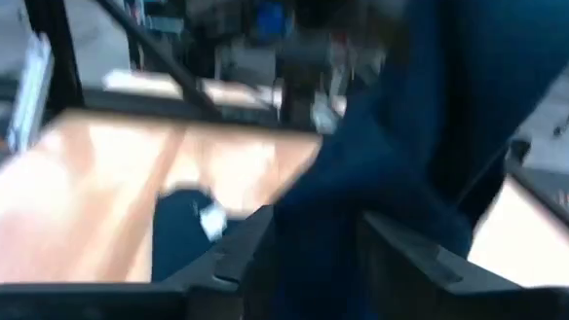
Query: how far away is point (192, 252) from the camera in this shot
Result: Somewhere near 0.284m.
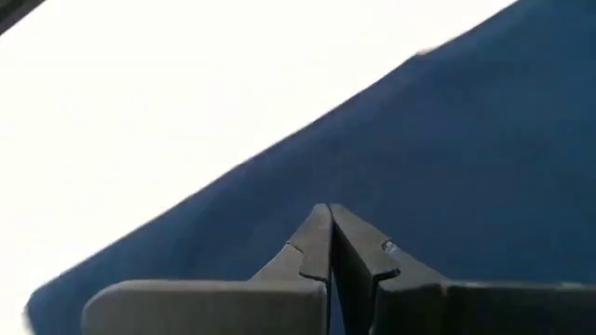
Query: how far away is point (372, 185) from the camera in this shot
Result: Somewhere near 0.149m.
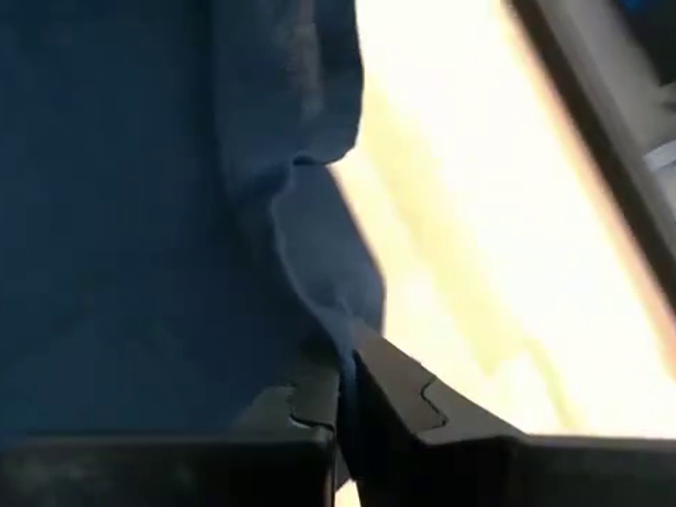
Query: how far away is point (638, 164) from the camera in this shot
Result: Somewhere near 0.305m.
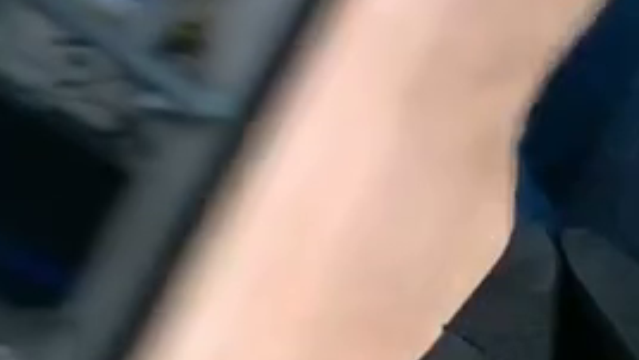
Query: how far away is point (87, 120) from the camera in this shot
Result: Somewhere near 2.825m.
